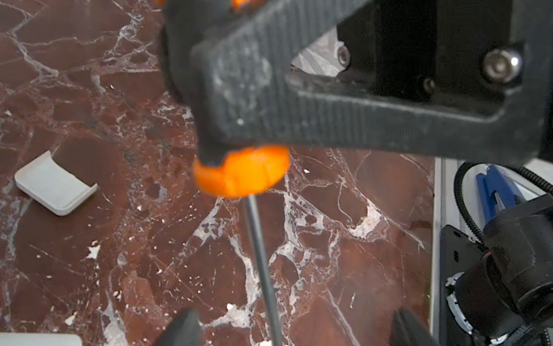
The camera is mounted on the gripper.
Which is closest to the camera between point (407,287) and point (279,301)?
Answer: point (279,301)
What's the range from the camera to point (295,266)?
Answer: 14.9 inches
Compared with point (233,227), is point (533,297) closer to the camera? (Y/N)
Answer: Y
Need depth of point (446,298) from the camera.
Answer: 15.9 inches
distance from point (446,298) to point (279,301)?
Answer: 7.4 inches
